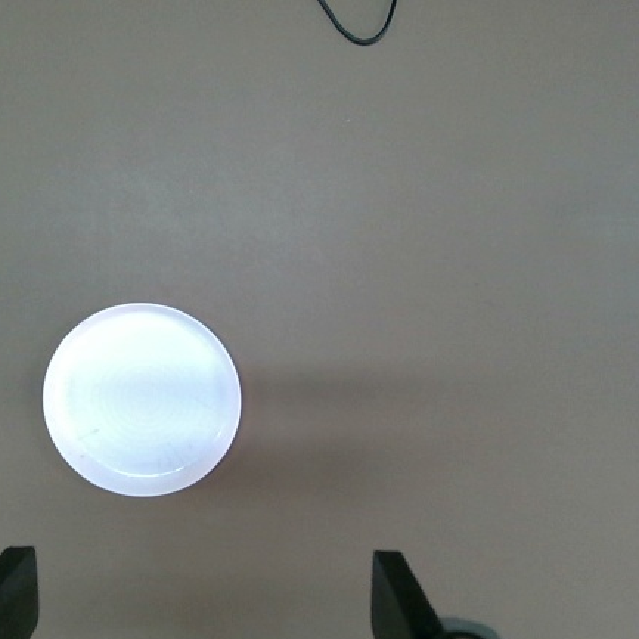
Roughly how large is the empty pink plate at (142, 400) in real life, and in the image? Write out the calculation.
Physical size ≈ 18.6 cm
Edge pixels: (43, 399), (241, 399)
Apparent size = 241 - 43 = 198 px
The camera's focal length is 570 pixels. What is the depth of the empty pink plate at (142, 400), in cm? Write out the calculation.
Depth = focal length * physical size / apparent size = 570 * 18.6 / 198 = 53.5 cm
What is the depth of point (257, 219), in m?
0.539
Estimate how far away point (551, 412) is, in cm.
56.6
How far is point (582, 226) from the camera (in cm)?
54.9
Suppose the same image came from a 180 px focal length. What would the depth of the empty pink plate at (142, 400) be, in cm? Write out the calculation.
Depth = focal length * physical size / apparent size = 180 * 18.6 / 198 = 16.9 cm
